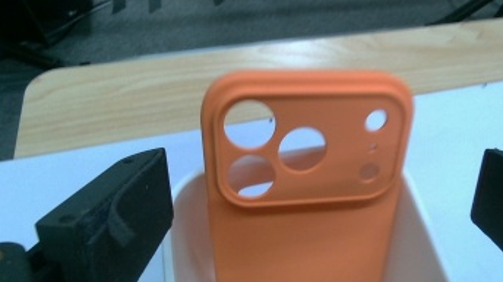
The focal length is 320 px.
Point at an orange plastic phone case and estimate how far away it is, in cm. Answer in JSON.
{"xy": [300, 235], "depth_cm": 12.9}
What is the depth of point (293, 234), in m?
0.128
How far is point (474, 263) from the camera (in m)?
0.213
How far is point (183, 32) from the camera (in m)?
1.282
